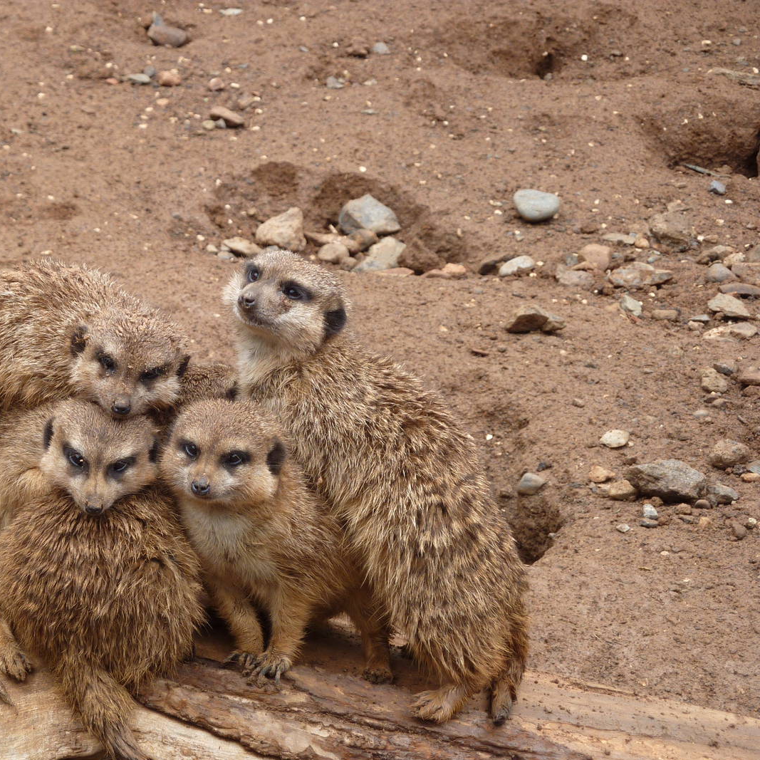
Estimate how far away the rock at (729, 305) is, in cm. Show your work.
Edges: (709, 299), (752, 317)
Actual size: about 4.5 cm
Apparent size = sqrt((752 - 709)^2 + (317 - 299)^2) = 47 px
Focal length: about 4200 px
Distance from the camera = focal length * actual size / apparent size = 4200 * 4.5 / 47 = 402.1 cm
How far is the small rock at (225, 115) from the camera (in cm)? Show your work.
Edges: (210, 108), (245, 126)
Actual size: about 4.0 cm
Apparent size = sqrt((245 - 210)^2 + (126 - 108)^2) = 39 px
Distance from the camera = focal length * actual size / apparent size = 4200 * 4.0 / 39 = 430.8 cm
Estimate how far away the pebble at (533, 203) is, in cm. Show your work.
Edges: (514, 205), (560, 205)
Actual size: about 4.4 cm
Apparent size = 560 - 514 = 46 px
Distance from the camera = focal length * actual size / apparent size = 4200 * 4.4 / 46 = 401.7 cm
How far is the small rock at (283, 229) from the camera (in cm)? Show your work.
Edges: (255, 234), (304, 234)
Actual size: about 4.9 cm
Apparent size = 304 - 255 = 49 px
Distance from the camera = focal length * actual size / apparent size = 4200 * 4.9 / 49 = 420.0 cm
